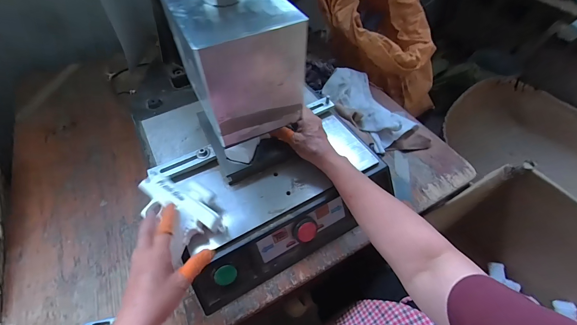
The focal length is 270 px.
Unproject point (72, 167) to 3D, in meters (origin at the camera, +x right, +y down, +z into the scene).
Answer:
(-0.475, 0.010, 0.600)

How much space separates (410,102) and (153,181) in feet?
2.563

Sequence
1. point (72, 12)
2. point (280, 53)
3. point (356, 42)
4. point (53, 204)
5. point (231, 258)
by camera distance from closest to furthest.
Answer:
point (280, 53)
point (231, 258)
point (53, 204)
point (356, 42)
point (72, 12)

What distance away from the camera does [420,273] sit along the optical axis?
1.158 feet

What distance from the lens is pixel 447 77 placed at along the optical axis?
4.371 ft

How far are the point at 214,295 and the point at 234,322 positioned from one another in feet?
0.174

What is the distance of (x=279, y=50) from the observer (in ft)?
1.051

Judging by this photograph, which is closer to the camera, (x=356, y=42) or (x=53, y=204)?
(x=53, y=204)

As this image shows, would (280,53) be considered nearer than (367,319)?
Yes

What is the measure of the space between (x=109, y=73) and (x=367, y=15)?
0.860 m

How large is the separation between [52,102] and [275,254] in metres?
0.713

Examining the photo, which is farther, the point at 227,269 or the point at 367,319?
the point at 367,319

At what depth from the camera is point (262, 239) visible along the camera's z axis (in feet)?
1.463

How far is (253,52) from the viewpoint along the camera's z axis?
1.011 ft

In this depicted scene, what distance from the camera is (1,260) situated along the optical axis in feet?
1.606

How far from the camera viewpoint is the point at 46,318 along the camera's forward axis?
1.406 feet

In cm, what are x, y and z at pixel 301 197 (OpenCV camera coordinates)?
(2.2, 5.8, 46.0)

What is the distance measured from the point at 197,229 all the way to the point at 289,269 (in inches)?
6.99

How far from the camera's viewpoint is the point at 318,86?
74.3 cm

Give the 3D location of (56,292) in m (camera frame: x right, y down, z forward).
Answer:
(-0.380, 0.213, 0.450)

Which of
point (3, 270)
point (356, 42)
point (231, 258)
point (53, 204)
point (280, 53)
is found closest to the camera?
point (280, 53)

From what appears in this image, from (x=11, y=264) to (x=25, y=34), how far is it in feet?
2.477

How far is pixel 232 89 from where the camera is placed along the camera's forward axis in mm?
331
